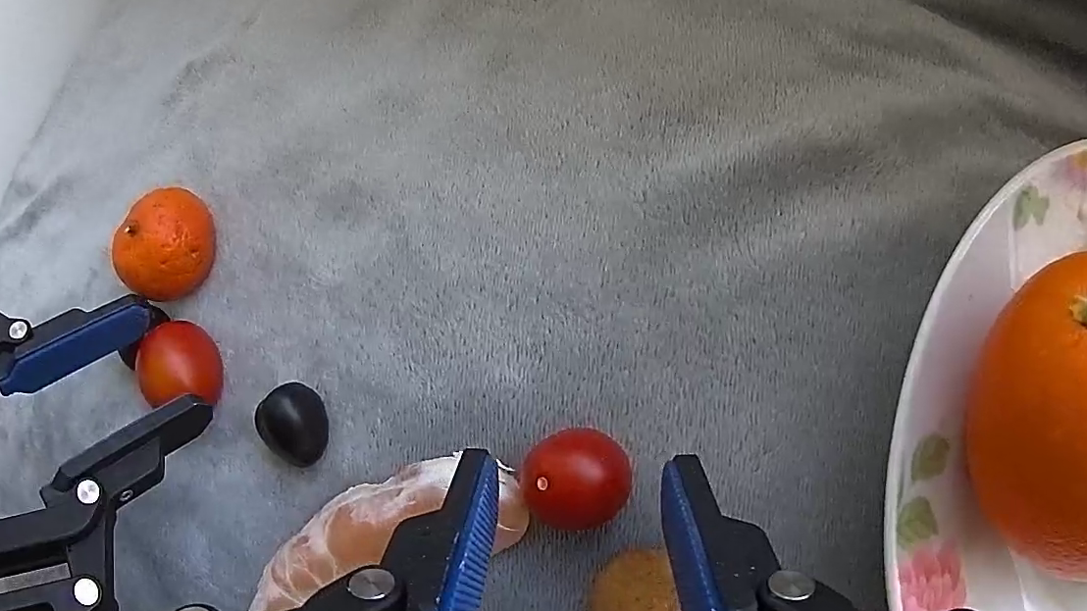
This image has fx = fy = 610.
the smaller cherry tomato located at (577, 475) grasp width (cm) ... 2.5
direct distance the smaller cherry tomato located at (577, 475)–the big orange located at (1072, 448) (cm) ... 9.9
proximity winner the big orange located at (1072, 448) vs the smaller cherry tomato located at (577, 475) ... big orange
